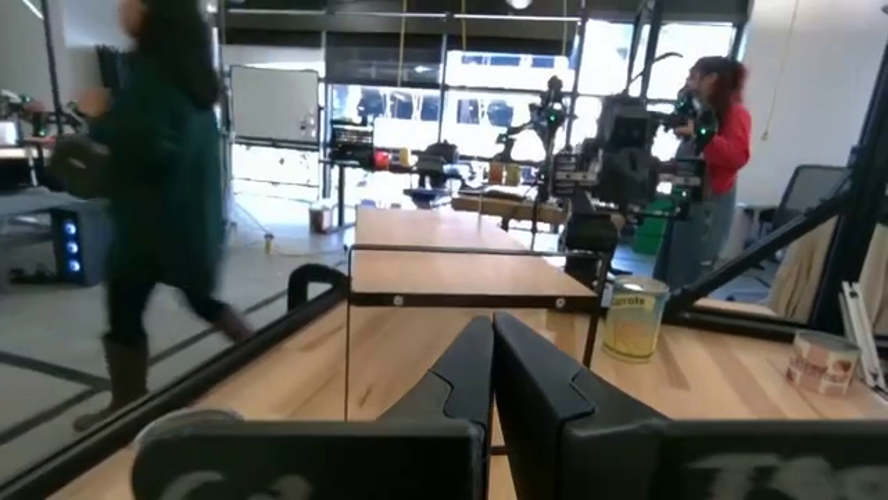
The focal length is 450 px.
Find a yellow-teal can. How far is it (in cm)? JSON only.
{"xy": [633, 321], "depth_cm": 57.9}
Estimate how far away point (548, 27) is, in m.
3.952
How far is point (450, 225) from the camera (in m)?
0.592
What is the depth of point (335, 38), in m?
4.349
